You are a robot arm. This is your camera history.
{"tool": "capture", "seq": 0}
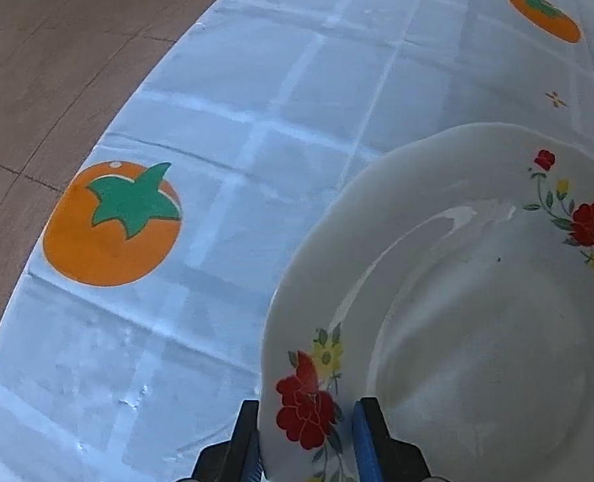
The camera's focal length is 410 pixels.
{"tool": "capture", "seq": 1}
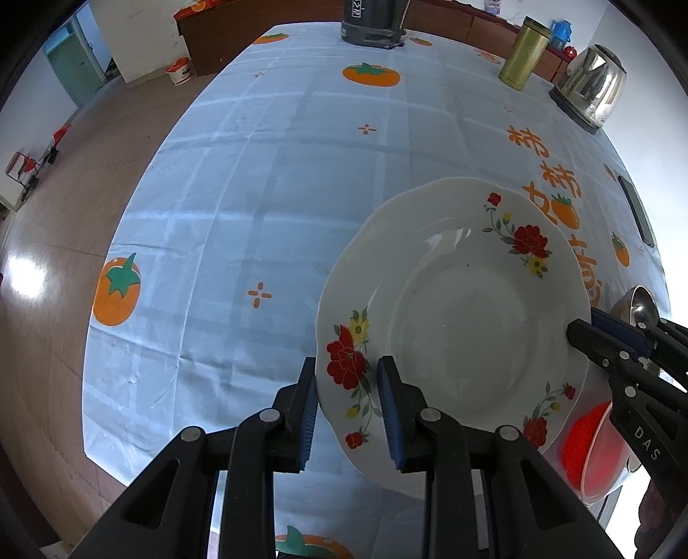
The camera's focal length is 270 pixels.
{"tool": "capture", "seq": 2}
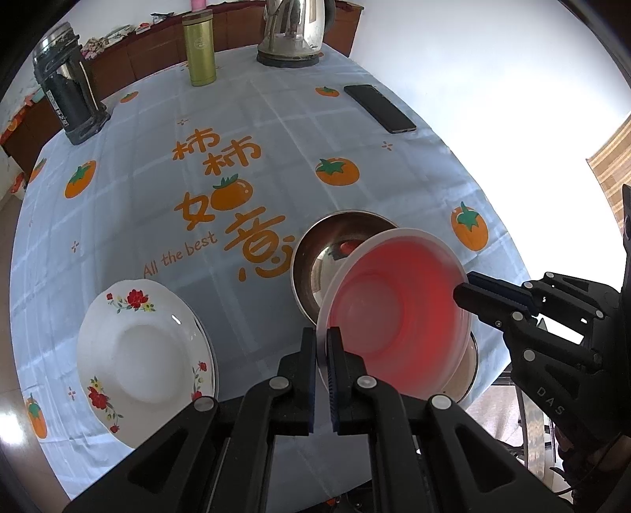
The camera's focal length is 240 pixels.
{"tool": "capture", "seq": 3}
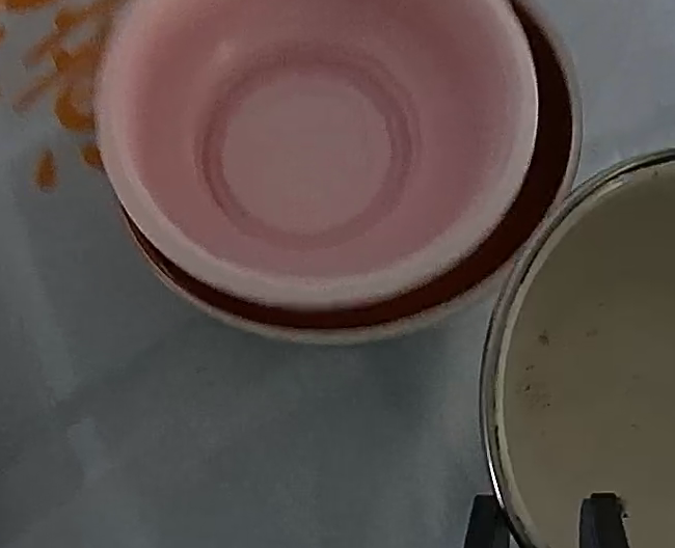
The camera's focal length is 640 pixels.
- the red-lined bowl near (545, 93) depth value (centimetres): 17
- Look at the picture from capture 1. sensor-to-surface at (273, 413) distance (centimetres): 8
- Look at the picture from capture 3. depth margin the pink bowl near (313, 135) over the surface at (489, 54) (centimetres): 4
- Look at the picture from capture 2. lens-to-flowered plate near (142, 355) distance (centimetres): 20
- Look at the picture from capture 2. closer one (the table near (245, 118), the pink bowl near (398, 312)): pink bowl
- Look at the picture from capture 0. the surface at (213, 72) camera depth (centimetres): 26
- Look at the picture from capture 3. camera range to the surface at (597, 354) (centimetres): 15
